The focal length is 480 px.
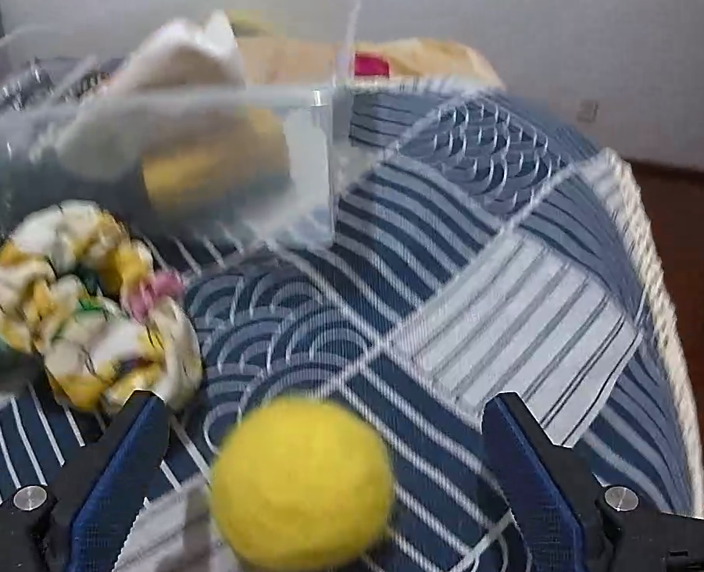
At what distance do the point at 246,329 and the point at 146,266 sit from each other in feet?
0.144

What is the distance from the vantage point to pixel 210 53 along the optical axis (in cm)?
17.3

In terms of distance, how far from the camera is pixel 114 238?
6.30 inches

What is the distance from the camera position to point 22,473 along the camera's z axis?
13.2 cm

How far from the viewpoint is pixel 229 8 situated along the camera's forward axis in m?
0.259

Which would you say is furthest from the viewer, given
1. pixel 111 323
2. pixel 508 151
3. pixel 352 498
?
pixel 508 151

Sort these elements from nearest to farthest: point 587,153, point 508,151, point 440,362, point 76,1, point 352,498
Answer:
1. point 352,498
2. point 440,362
3. point 508,151
4. point 587,153
5. point 76,1

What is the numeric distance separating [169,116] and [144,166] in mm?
28

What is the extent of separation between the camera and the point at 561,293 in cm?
17.2

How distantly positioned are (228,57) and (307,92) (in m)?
0.061

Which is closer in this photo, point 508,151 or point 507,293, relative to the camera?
point 507,293

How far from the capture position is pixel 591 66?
1.488m

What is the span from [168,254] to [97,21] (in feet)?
0.659

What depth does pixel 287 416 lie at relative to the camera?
0.396 feet

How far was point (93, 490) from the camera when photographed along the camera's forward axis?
0.237 feet

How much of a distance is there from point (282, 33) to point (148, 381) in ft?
0.766

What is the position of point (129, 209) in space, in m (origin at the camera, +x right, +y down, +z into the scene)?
(-0.094, -0.033, 0.189)

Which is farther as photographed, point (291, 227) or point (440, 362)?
point (291, 227)

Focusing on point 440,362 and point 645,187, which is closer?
point 440,362

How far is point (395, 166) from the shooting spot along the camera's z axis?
225mm

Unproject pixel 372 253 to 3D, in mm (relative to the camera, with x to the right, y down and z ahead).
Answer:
(8, -13, 193)

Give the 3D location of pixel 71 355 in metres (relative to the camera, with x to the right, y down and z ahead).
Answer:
(-0.082, 0.021, 0.124)

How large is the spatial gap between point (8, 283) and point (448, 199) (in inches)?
7.03
